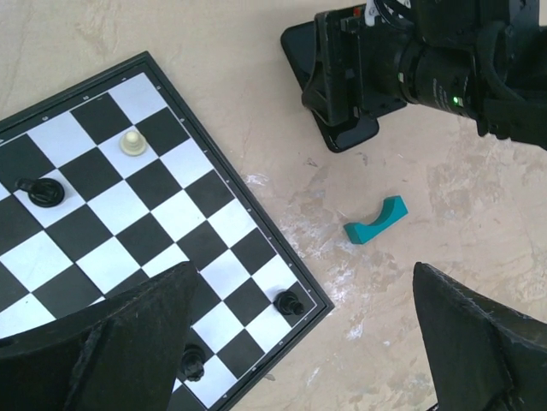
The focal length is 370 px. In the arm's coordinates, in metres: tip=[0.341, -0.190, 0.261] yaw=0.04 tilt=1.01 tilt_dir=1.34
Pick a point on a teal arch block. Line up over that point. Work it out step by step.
Teal arch block: at (360, 231)
Spot straight below the gripper: (219, 258)
Gap right in the picture ≈ 0.154 m
Gap up in the picture ≈ 0.031 m
Picture right, in the arm's axes = (cos(yaw), sin(yaw)) = (cos(0.04), sin(0.04)) = (0.999, 0.040)
Picture up, in the arm's axes = (-sin(yaw), cos(yaw)) = (-0.040, 0.999)
Move = gap right × picture right + gap up × picture up = 0.154 × (0.999, 0.040) + 0.031 × (-0.040, 0.999) = (0.153, 0.037) m
Goal = tip + move = (0.341, -0.190) + (0.153, 0.037) = (0.494, -0.153) m
Length of the move = √(0.153² + 0.037²) = 0.157 m
Lined up before moving (within 0.02 m)? 0.157 ≥ 0.02, so no
